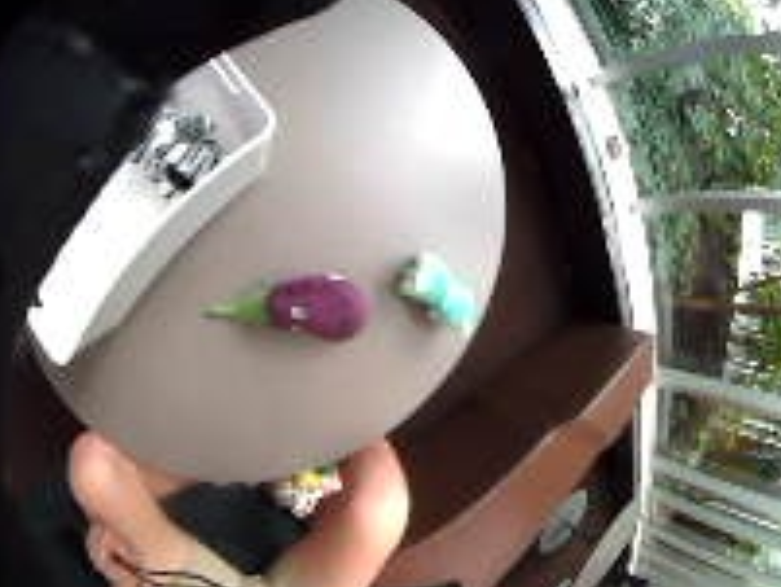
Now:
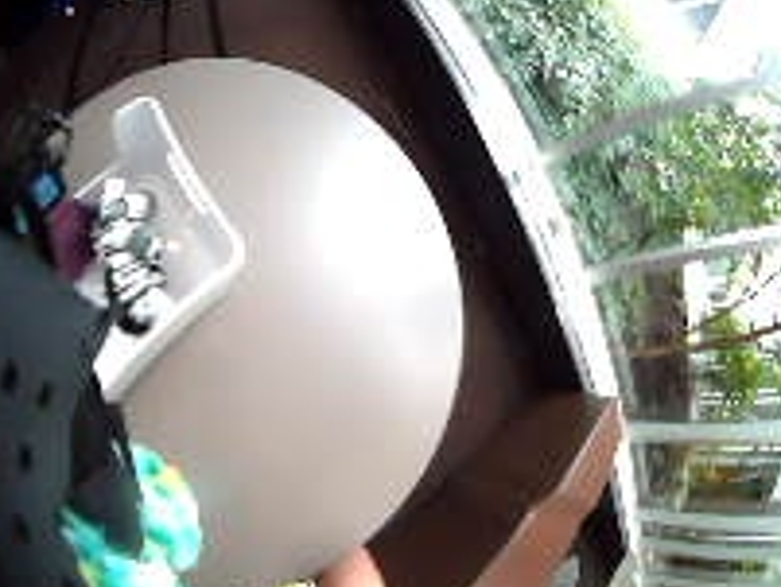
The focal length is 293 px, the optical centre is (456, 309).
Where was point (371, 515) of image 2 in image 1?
[388, 404]
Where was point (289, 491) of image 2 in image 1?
[309, 370]
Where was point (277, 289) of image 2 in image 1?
[312, 167]
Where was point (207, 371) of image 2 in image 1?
[237, 245]
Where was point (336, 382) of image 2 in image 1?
[366, 264]
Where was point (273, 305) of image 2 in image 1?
[308, 182]
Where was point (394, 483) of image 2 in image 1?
[415, 375]
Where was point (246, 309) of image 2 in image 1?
[280, 185]
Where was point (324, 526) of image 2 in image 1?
[341, 410]
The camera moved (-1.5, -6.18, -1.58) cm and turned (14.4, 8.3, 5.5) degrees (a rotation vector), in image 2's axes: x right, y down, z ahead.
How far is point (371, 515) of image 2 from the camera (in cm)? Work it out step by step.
Same point in image 1: (388, 404)
Lens distortion: too large to triangulate
Depth by eye: about 43.9 cm
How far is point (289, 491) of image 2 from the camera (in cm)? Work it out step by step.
Same point in image 1: (309, 370)
Lens distortion: too large to triangulate
Depth by eye: about 36.8 cm
